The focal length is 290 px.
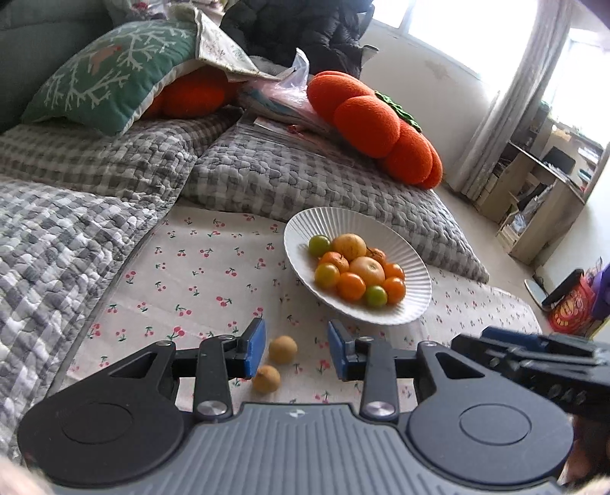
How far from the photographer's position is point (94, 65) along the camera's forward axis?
0.30 m

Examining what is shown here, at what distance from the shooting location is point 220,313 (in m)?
0.29

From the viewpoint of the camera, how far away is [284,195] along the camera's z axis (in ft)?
1.37

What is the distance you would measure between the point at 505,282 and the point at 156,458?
71.07 inches

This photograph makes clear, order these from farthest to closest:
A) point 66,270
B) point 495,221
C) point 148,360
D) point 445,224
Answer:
point 495,221 > point 445,224 > point 66,270 > point 148,360

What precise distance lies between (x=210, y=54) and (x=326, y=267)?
1.500ft

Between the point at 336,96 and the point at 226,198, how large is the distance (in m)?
0.30

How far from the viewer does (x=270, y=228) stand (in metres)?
0.42

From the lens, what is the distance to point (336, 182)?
1.481ft

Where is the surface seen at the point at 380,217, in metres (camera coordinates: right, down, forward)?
(0.137, -0.068, 0.448)

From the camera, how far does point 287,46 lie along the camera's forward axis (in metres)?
0.90

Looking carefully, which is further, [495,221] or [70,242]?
[495,221]

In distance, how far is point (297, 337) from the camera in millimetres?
296

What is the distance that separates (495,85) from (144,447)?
281.1 centimetres

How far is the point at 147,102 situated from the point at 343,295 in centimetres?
41.7

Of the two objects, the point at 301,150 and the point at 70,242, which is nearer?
the point at 70,242

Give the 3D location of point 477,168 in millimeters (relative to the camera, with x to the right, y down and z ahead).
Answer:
(1517, -769, 1950)

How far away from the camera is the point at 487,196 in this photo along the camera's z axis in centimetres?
197.4

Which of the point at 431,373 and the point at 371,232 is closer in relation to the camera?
the point at 431,373

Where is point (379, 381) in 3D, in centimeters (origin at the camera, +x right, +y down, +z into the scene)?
(2.3, 3.4, 7.2)

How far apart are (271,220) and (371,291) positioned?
0.627 feet

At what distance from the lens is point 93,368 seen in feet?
0.65

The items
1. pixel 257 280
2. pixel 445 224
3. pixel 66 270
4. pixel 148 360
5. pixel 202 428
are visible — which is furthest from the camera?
pixel 445 224
